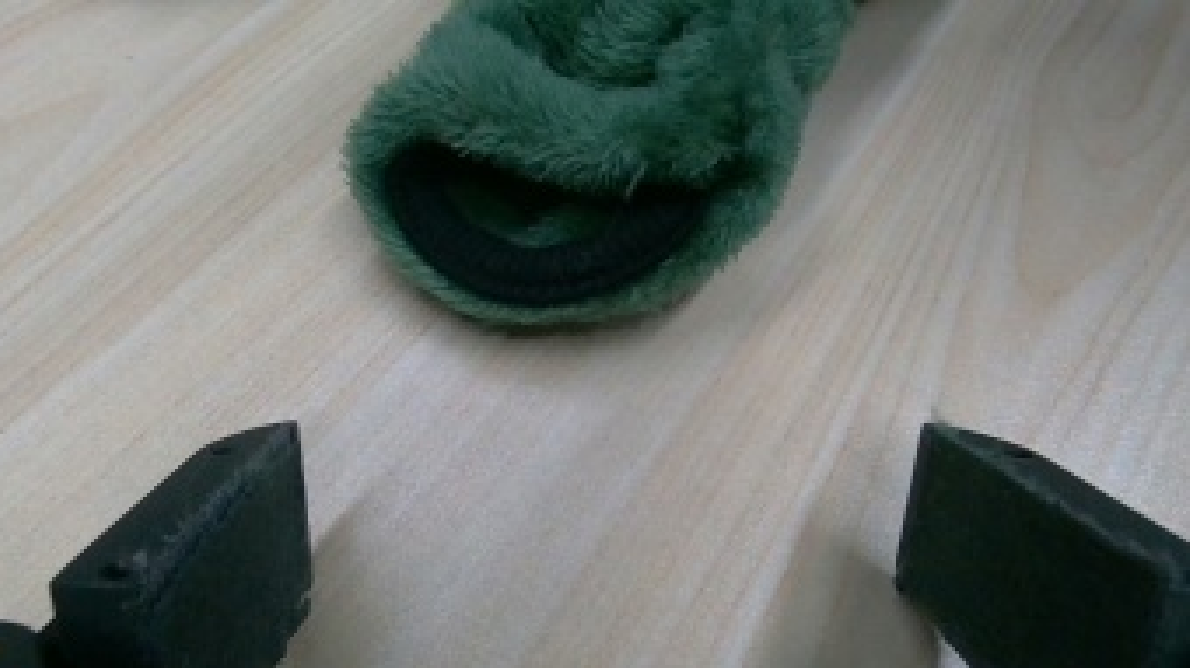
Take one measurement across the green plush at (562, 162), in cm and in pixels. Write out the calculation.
Actual size ≈ 6.7 cm
Endpoints: (348, 162), (792, 162)
Apparent size = 792 − 348 = 444 px
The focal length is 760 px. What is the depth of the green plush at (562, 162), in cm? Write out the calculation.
Distance = focal length × actual size ÷ apparent size = 760 × 6.7 ÷ 444 = 11.5 cm
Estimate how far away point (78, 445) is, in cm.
11.3
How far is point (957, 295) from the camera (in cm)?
12.7
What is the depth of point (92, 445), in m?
0.11
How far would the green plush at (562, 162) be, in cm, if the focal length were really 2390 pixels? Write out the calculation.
Distance = focal length × actual size ÷ apparent size = 2390 × 6.7 ÷ 444 = 36.1 cm
